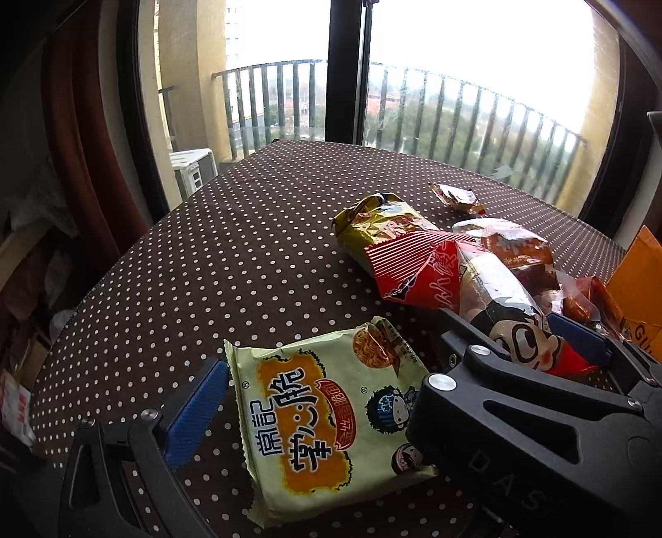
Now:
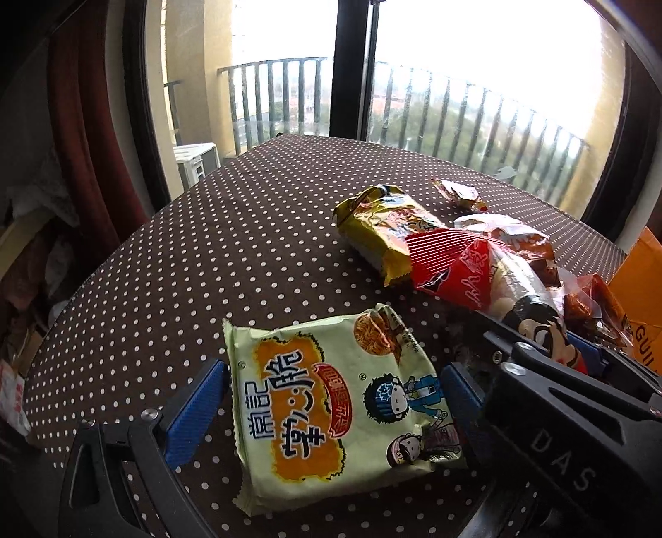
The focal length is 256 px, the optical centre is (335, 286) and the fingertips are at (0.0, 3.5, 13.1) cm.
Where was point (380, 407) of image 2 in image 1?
[382, 418]
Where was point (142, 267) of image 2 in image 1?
[143, 281]
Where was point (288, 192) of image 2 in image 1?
[286, 201]
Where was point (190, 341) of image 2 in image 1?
[193, 356]
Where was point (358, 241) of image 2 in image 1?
[356, 251]
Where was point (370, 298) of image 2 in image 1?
[371, 309]
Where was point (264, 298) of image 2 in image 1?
[266, 312]
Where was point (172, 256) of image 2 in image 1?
[172, 270]
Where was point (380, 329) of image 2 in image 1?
[378, 342]
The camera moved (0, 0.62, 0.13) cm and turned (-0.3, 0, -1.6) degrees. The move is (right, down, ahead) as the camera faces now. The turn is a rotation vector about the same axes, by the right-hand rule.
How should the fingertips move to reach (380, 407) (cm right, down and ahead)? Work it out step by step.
Same point in image 1: (382, 418)
Lens distortion: too large to triangulate
Depth ≈ 9.2 cm
Right of the camera ≈ 1.7 cm
Down from the camera ≈ 4.8 cm
From the fingertips = (right, down, depth) − fingertips = (1.7, 4.8, 9.2) − (0.0, 3.5, 13.1) = (1.7, 1.3, -3.9) cm
Between the fingers? maybe
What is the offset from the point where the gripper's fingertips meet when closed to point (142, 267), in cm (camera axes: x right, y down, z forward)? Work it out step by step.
Same point in image 1: (143, 281)
Lens distortion: too large to triangulate
Depth ≈ 15.3 cm
Right of the camera ≈ -14.7 cm
Down from the camera ≈ -1.4 cm
From the fingertips = (right, down, depth) − fingertips = (-14.7, -1.4, 15.3) − (0.0, 3.5, 13.1) = (-14.7, -4.9, 2.2) cm
Between the fingers? no
